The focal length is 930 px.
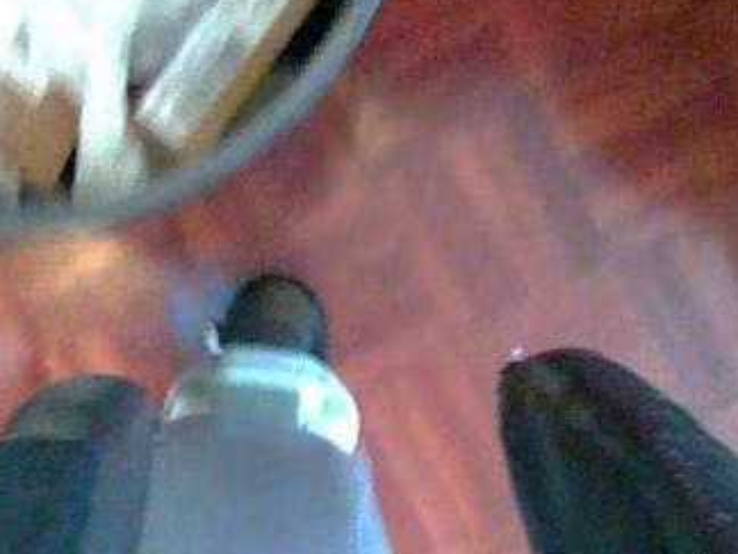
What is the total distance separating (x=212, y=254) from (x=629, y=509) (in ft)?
1.753

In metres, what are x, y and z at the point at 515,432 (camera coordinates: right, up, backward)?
(0.016, -0.017, -0.101)

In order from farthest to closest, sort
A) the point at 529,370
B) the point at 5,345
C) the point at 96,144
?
the point at 5,345 > the point at 96,144 > the point at 529,370

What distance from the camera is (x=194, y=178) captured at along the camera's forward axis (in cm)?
35.1

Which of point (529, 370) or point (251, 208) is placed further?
point (251, 208)

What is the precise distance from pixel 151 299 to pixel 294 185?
0.393ft

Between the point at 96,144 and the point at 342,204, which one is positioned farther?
the point at 342,204

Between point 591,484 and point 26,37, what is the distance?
1.319 feet

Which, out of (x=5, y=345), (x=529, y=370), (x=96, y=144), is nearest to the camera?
(x=529, y=370)

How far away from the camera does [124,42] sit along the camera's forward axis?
0.417 meters

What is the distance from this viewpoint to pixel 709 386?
61.7 cm

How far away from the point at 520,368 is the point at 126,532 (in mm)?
46

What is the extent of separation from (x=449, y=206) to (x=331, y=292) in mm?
95

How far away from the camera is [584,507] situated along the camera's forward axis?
8.1cm

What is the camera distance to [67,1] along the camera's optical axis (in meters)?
0.414

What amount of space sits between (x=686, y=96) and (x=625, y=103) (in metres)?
0.039

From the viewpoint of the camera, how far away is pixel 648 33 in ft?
1.949

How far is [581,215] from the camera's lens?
60.3cm

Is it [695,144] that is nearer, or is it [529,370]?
[529,370]

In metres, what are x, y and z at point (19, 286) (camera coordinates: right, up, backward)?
(-0.230, -0.006, -0.586)

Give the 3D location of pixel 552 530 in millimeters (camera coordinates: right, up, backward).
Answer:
(18, -25, -89)

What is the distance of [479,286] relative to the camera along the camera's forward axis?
0.603 metres

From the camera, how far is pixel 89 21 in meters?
0.415
